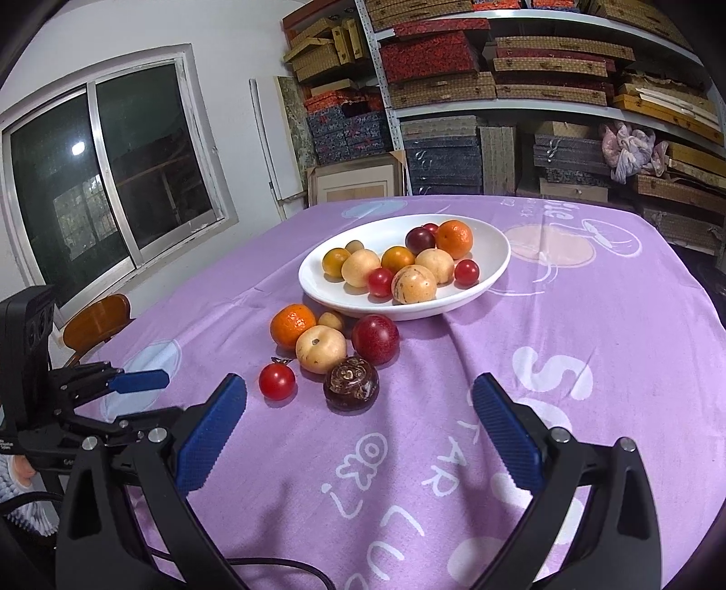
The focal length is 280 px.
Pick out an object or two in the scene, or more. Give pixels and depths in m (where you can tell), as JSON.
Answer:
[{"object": "red cherry tomato", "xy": [276, 382], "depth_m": 0.204}, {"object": "dark red plum", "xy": [375, 339], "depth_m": 0.213}, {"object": "orange mandarin", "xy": [291, 325], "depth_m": 0.247}, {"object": "wooden chair", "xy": [95, 320]}, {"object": "pale peach-like fruit", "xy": [321, 348], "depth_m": 0.220}, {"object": "window", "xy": [104, 182]}]

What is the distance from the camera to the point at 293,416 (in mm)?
199

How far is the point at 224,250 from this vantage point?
1347 millimetres

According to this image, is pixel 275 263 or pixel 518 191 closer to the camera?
pixel 275 263

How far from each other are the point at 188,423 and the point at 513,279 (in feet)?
1.07

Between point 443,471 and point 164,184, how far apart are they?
5.281 ft

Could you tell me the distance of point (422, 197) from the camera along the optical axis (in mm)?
658

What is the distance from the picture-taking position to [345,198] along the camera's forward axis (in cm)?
150.8

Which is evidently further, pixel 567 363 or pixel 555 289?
pixel 555 289

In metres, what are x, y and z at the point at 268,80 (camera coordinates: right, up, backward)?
(-0.541, 1.314, -1.229)

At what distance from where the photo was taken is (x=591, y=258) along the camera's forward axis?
28.2cm

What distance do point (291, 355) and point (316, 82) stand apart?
1.88m

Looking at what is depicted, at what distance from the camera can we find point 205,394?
0.24m

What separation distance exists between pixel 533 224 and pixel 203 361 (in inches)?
21.15

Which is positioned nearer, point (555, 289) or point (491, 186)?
point (555, 289)

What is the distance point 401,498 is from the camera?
0.420 ft

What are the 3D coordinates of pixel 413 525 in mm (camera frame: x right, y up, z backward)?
(30, -124, -113)

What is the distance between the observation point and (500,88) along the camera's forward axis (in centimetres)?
83.3
